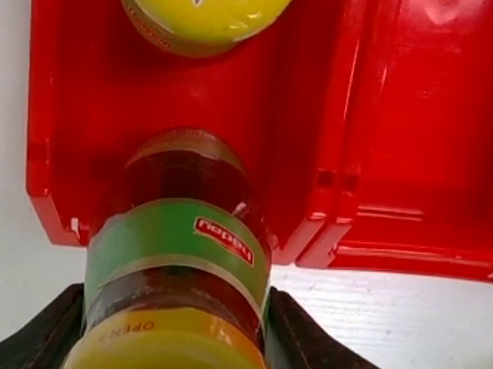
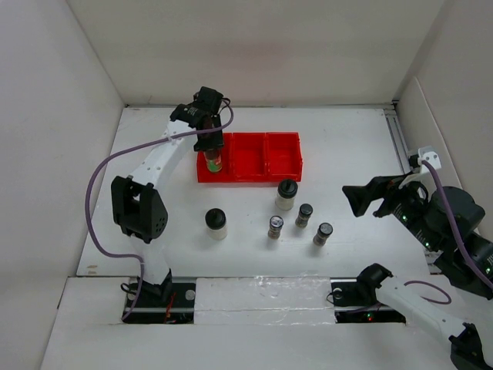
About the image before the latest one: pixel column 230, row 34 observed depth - 4.0 inches
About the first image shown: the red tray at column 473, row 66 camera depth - 11.9 inches
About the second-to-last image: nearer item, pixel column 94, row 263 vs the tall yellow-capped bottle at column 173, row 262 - The tall yellow-capped bottle at column 173, row 262
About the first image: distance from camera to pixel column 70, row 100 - 9.5 inches
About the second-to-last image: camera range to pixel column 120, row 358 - 2.9 inches
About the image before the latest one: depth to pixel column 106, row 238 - 4.9 inches
